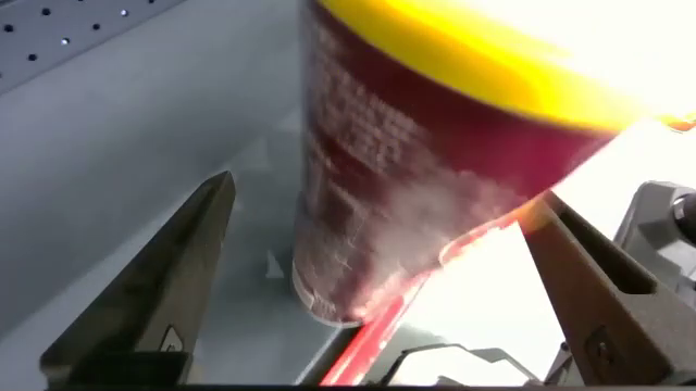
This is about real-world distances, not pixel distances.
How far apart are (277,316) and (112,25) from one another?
267 millimetres

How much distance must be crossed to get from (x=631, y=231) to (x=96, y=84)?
581mm

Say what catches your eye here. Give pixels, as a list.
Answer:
- can [392, 163]

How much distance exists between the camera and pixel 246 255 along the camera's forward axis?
228 millimetres

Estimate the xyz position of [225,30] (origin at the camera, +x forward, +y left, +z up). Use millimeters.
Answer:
(315, 106, 152)

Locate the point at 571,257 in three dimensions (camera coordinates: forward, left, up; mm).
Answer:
(93, -59, -14)

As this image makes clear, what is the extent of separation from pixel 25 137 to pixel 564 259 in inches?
12.73

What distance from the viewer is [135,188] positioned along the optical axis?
240mm

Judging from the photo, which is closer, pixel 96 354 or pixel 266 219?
pixel 96 354

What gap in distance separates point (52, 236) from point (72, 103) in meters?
0.104

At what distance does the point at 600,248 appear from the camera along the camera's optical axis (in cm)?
9.1

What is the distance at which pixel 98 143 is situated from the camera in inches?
9.86

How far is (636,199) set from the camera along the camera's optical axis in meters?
0.461

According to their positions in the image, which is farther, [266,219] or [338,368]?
[266,219]

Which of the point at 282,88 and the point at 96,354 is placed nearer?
the point at 96,354

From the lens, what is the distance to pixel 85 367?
0.061 meters

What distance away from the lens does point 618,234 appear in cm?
44.7

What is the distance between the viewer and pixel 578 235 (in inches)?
3.82
